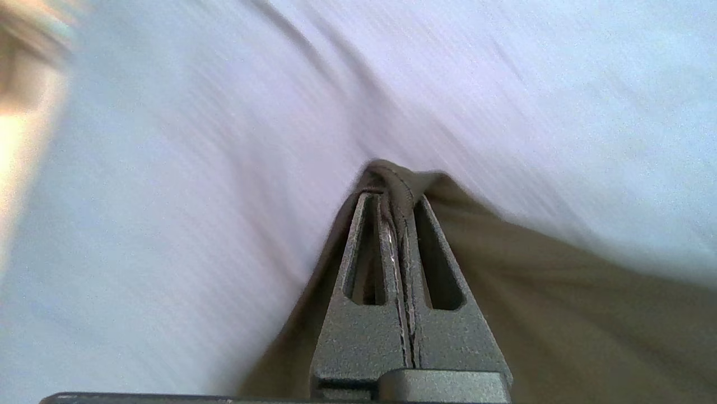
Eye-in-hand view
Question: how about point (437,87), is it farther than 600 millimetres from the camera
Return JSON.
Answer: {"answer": false}

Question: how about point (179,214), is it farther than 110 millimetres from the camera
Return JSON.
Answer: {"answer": true}

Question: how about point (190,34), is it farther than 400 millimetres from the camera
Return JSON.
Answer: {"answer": false}

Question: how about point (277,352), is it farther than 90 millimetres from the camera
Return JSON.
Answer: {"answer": true}

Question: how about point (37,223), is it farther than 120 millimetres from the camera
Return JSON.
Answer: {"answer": true}

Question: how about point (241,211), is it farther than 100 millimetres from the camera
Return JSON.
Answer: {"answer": true}

